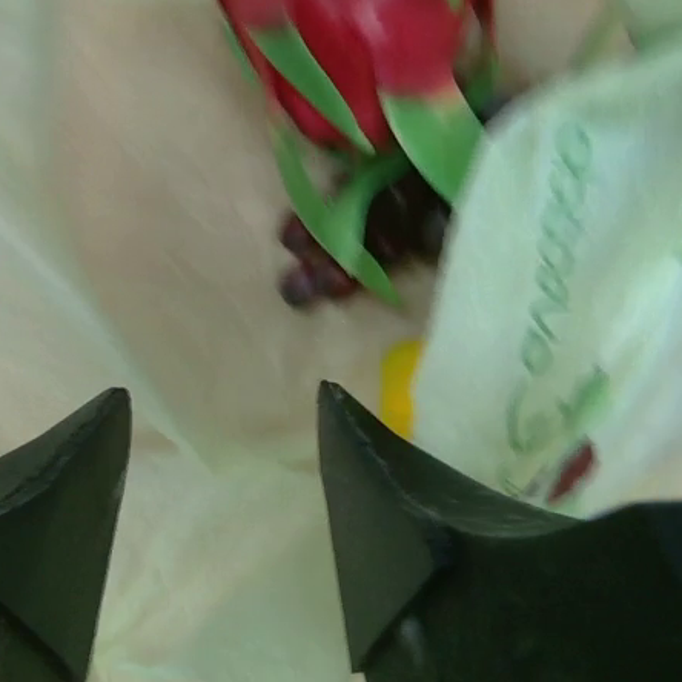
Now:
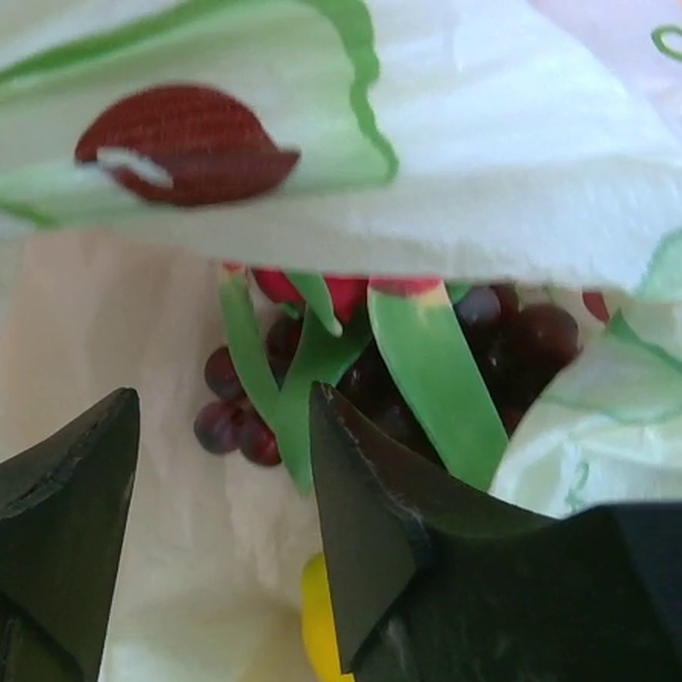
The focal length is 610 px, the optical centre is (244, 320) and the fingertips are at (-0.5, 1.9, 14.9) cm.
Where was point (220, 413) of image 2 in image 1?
[298, 273]
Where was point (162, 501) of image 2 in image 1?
[251, 344]
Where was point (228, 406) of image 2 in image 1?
[304, 266]
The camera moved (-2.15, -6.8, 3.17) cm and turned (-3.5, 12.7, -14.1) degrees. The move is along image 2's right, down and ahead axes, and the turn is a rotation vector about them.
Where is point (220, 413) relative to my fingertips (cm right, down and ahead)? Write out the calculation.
Same point in image 1: (298, 273)
Lens distortion: small
With the camera's turn undone = (298, 273) rotated by (3.5, -12.7, 14.1) degrees = (178, 233)
Disparity in y = 233 - 413 = -180 px
Pixels from centre = 233 - 320 = -87 px
Depth = (focal length * move down - pixels from centre * move ahead) / disparity = (610 * (-6.8) - (-87) * 3.17) / (-180) = (-4148 - (-275.79)) / (-180) = -3872.21 / (-180) = 21.5 cm
Right of the camera = (x - centre x) * depth / focal length = (220 - 244) * 21.5 / 610 = -0.8 cm
Down from the camera = (y - centre y) * depth / focal length = (413 - 320) * 21.5 / 610 = 3.3 cm
Offset = (right, down, depth) - fingertips = (-0.8, 3.3, 21.5) - (-0.5, 1.9, 14.9) = (-0.3, 1.4, 6.6) cm
Between the fingers? no
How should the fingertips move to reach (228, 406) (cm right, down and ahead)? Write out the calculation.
Same point in image 1: (304, 266)
Lens distortion: small
With the camera's turn undone = (304, 266) rotated by (3.5, -12.7, 14.1) degrees = (186, 228)
Disparity in y = 228 - 406 = -178 px
Pixels from centre = 228 - 320 = -92 px
Depth = (focal length * move down - pixels from centre * move ahead) / disparity = (610 * (-6.8) - (-92) * 3.17) / (-178) = (-4148 - (-291.64)) / (-178) = -3856.36 / (-178) = 21.7 cm
Right of the camera = (x - centre x) * depth / focal length = (228 - 244) * 21.7 / 610 = -0.6 cm
Down from the camera = (y - centre y) * depth / focal length = (406 - 320) * 21.7 / 610 = 3.1 cm
Offset = (right, down, depth) - fingertips = (-0.6, 3.1, 21.7) - (-0.5, 1.9, 14.9) = (-0.1, 1.2, 6.8) cm
Between the fingers? no
